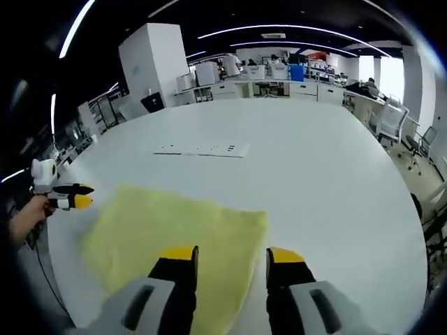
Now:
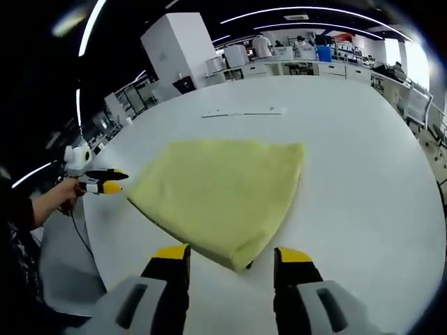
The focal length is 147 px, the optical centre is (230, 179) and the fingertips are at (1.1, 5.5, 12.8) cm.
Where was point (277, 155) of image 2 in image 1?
[233, 227]
